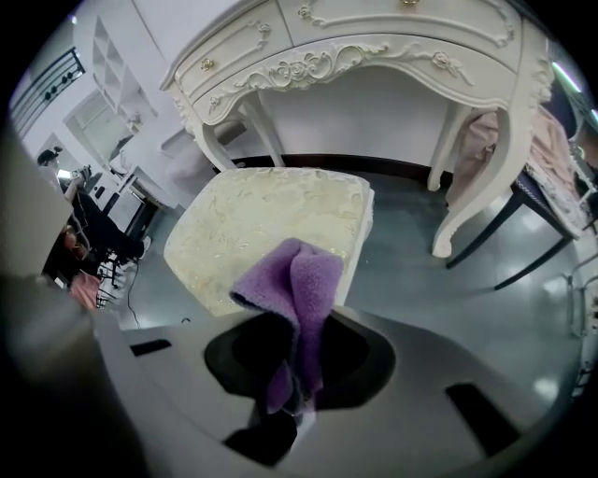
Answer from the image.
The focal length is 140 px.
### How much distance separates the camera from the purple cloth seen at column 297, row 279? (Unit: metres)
Somewhere near 0.092 m.

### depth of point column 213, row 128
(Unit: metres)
About 0.413 m from the camera.

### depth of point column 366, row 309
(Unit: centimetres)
Depth: 44.4 cm.

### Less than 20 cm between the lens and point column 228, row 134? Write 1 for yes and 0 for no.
0

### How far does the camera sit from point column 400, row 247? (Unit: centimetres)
It's roughly 50.5 cm from the lens.

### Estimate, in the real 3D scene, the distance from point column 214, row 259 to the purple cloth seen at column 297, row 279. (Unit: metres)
It's about 0.129 m.

